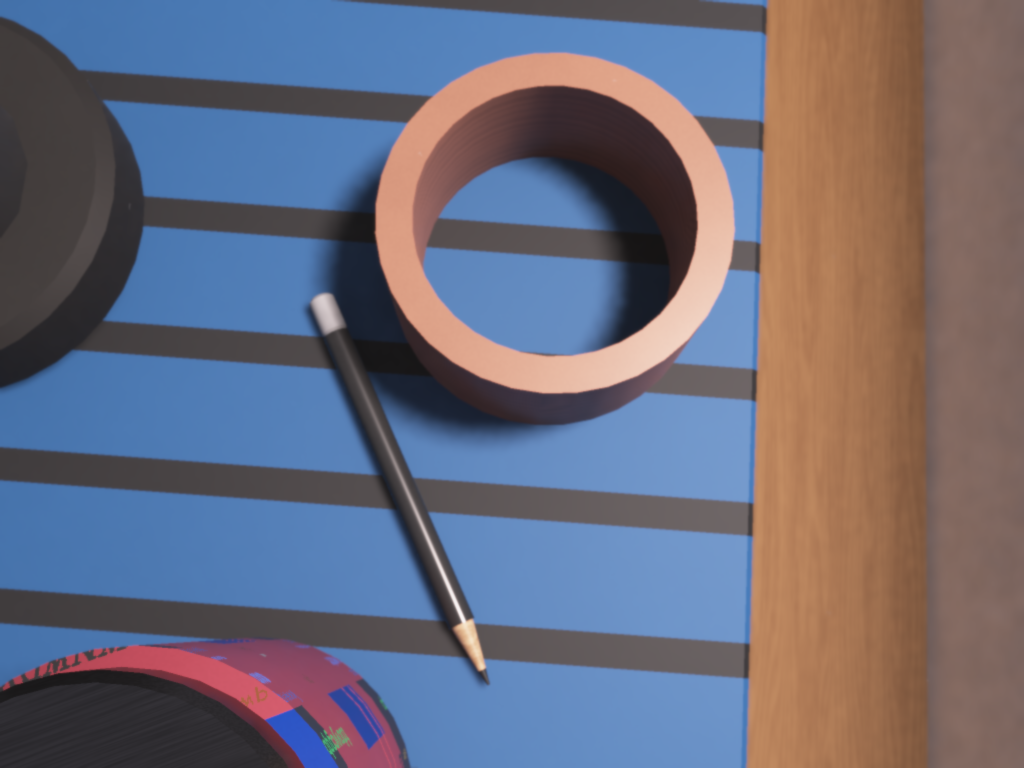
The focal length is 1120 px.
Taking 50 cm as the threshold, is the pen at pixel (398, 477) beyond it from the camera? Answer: no
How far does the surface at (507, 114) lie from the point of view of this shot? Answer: 31.7 cm
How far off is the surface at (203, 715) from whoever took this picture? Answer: 18.3 cm
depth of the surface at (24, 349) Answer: 31.2 cm
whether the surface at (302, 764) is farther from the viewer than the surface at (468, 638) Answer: no
